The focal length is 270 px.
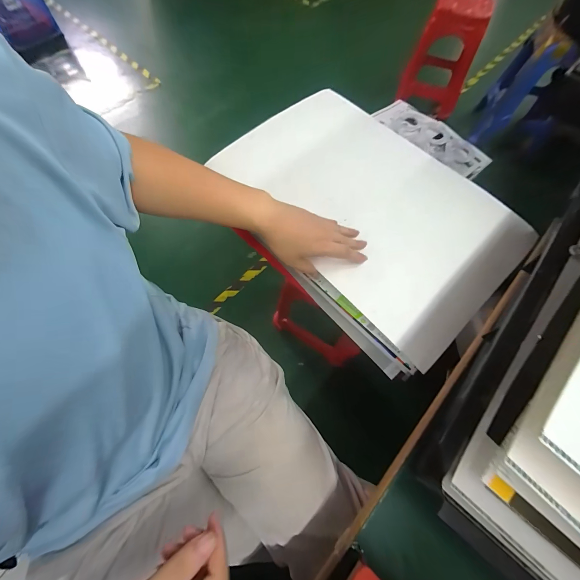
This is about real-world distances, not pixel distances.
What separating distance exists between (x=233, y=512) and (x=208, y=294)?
877mm

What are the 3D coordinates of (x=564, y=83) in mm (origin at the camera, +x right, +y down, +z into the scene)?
(1437, -1079, 1410)

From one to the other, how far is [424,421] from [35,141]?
1.418 feet

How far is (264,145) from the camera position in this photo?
0.57 m

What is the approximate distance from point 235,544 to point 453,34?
2204mm

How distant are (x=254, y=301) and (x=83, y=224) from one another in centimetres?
100.5

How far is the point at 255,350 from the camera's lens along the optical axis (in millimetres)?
554

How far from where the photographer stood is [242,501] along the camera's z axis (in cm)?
39.4

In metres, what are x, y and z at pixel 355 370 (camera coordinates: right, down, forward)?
(0.244, 0.300, 1.002)

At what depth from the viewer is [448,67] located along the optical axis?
1638 mm

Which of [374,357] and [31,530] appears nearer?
[31,530]

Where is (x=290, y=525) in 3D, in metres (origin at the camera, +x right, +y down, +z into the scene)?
(0.000, 0.313, 0.358)

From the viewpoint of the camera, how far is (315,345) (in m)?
1.01

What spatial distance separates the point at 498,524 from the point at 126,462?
39.8cm

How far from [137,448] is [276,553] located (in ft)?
0.82

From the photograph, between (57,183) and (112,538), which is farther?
(112,538)

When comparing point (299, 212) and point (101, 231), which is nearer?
point (101, 231)

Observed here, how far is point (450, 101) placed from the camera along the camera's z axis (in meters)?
1.64

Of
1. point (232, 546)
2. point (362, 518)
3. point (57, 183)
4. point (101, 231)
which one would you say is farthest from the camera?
point (232, 546)

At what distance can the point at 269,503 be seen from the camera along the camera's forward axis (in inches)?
14.84

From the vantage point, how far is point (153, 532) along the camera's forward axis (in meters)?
0.37

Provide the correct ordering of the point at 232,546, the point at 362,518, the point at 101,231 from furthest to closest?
1. the point at 232,546
2. the point at 362,518
3. the point at 101,231

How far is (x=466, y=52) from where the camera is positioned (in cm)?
150.6
